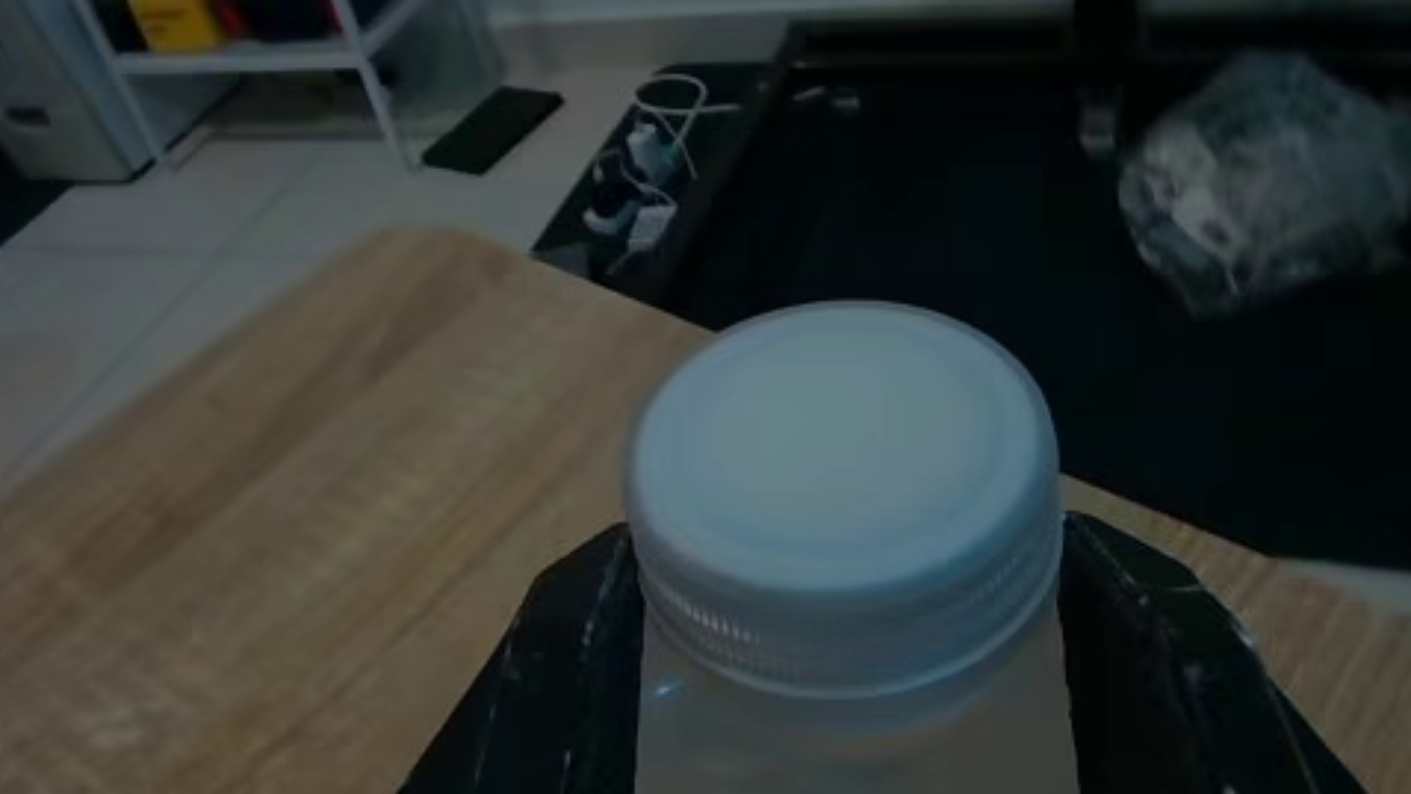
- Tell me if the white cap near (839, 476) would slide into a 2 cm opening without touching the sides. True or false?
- false
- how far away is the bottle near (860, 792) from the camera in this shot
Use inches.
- about 4.0 in
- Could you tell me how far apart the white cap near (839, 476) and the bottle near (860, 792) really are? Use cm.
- about 2.9 cm
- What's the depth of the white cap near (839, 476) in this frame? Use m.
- about 0.093 m
